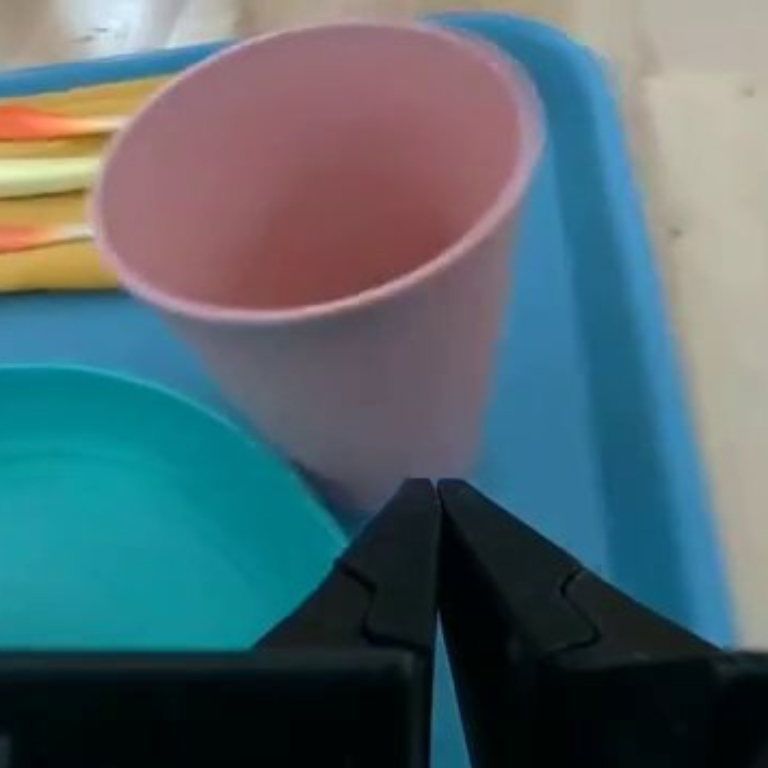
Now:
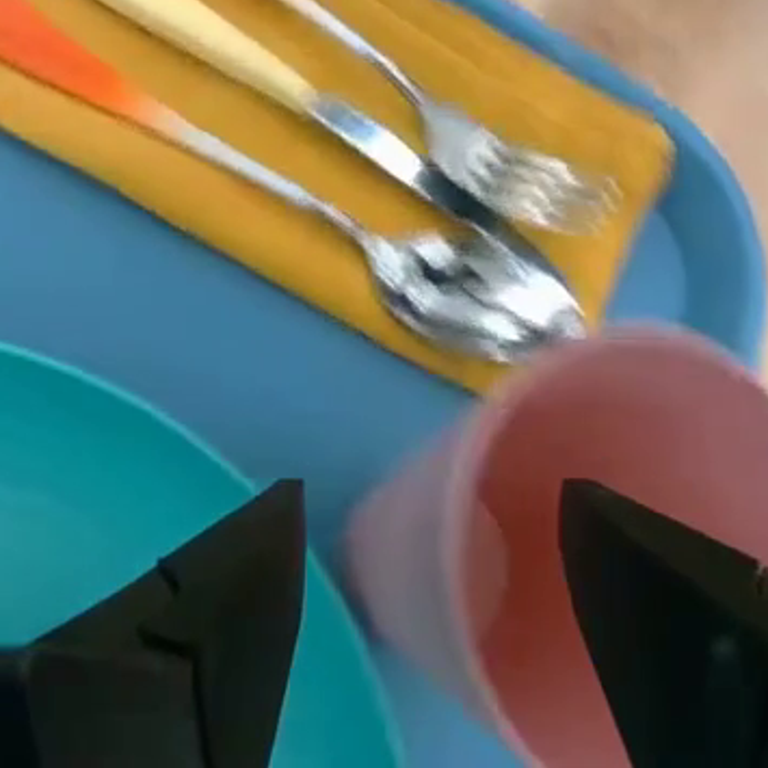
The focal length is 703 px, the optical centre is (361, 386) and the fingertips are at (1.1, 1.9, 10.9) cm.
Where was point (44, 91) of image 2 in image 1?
out of view
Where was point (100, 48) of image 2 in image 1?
[7, 219]
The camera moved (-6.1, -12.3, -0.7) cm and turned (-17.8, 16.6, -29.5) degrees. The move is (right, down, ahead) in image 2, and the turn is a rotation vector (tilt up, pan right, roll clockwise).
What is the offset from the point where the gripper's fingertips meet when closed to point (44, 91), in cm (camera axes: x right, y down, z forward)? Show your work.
Match in image 1: out of view, so can't triangulate
Depth ≈ 19.6 cm
Right of the camera = (x - centre x) × depth / focal length = (44 - 361) × 19.6 / 703 = -8.8 cm
Down from the camera = (y - centre y) × depth / focal length = (91 - 386) × 19.6 / 703 = -8.2 cm
From the fingertips = (right, down, depth) - fingertips = (-8.8, -8.2, 19.6) - (1.1, 1.9, 10.9) = (-9.9, -10.1, 8.7) cm
Would closing now pinch that exact spot? no
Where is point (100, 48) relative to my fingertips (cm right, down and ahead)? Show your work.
Match in image 1: (7, 219)
Lens distortion: small
Without the rotation = (7, 219) rotated by (17.8, -16.6, 29.5) degrees = (-137, -406)
Shift in y = -406 - 48 = -454 px
Pixels from centre = -406 - 386 = -792 px
Depth = (focal length × move down - pixels from centre × move ahead) / shift = (703 × (-12.3) - (-792) × (-0.7)) / (-454) = (-8646.9 - 554.4) / (-454) = -9201.3 / (-454) = 20.3 cm
Right of the camera ≈ -7.6 cm
Down from the camera ≈ -9.9 cm
From the fingertips = (right, down, depth) - fingertips = (-7.6, -9.9, 20.3) - (1.1, 1.9, 10.9) = (-8.7, -11.8, 9.4) cm
Would closing now pinch that exact spot? no
